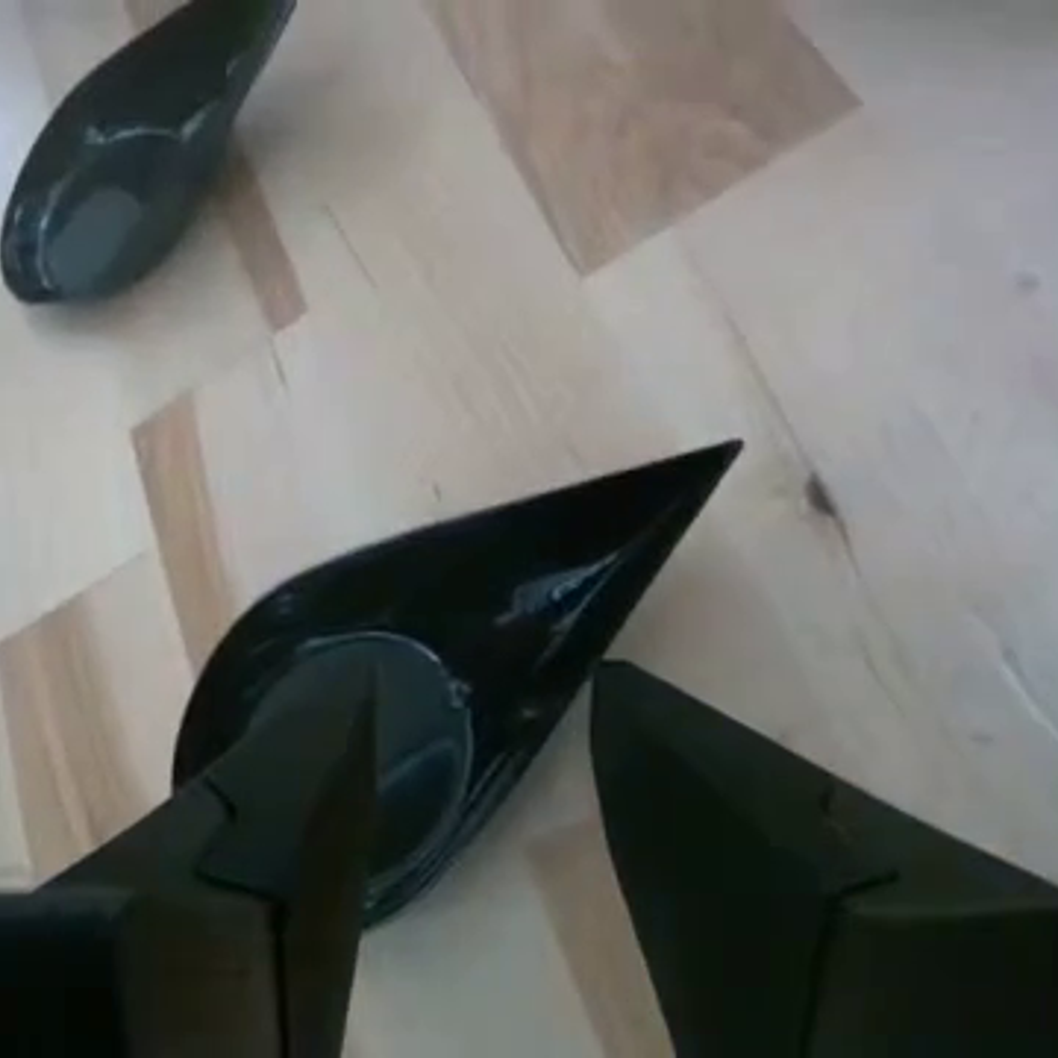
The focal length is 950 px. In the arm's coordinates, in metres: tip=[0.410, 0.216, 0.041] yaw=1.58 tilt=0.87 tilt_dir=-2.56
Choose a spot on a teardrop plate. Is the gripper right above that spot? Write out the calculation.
Teardrop plate: pixel (454, 662)
Going straight down, the gripper lands at: (540, 712)
Gap right in the picture ≈ -0.012 m
Gap up in the picture ≈ 0.008 m
Picture right, in the arm's axes = (cos(yaw), sin(yaw)) = (cos(1.58), sin(1.58)) = (-0.009, 1.000)
Picture up, in the arm's axes = (-sin(yaw), cos(yaw)) = (-1.000, -0.009)
Move = gap right × picture right + gap up × picture up = -0.012 × (-0.009, 1.000) + 0.008 × (-1.000, -0.009) = (-0.008, -0.012) m
Target = tip + move = (0.410, 0.216) + (-0.008, -0.012) = (0.402, 0.204) m
Distance to move = √((-0.008)² + (-0.012)²) = 0.014 m
Lined up (within 0.02 m)? 0.014 < 0.02, so yes
